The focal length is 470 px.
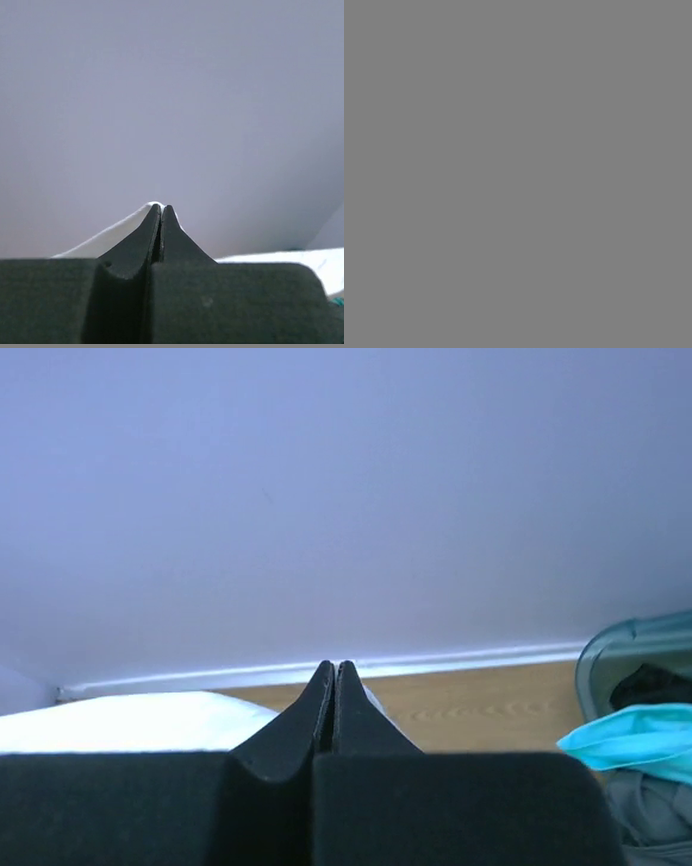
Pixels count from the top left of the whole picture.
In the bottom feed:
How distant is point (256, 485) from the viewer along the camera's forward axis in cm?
43.4

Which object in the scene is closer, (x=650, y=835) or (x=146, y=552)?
(x=650, y=835)

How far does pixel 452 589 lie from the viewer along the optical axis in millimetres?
533

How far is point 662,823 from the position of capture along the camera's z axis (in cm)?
38.0

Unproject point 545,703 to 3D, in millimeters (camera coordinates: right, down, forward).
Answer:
(247, 119, 568)

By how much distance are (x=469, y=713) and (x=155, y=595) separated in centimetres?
43.3

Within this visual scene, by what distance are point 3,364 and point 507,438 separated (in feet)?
1.286

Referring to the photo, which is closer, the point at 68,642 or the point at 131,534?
the point at 131,534

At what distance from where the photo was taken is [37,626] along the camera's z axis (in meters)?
0.714

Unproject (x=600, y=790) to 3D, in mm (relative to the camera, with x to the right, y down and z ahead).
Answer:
(18, 13, 32)

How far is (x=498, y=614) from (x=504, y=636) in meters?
0.053

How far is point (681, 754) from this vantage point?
0.381 m

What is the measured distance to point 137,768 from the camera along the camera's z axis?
3.4cm

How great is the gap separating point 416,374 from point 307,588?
28.7cm

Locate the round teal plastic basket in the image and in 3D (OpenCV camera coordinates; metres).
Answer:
(639, 640), at (0.322, 0.037, 0.503)

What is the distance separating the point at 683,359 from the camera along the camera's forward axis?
0.987 ft

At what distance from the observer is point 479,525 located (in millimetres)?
446

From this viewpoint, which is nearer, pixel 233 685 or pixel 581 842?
pixel 581 842
